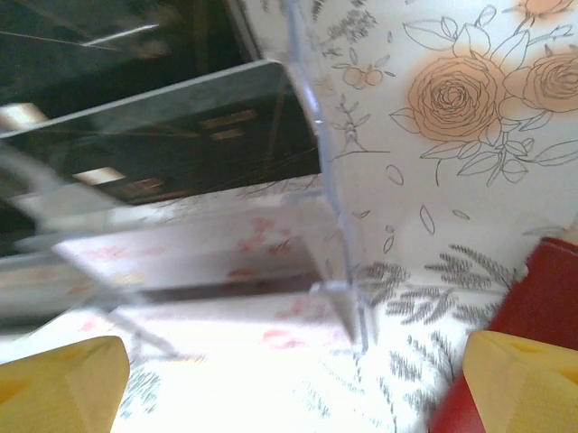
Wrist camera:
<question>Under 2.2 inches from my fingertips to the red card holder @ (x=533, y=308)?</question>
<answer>no</answer>
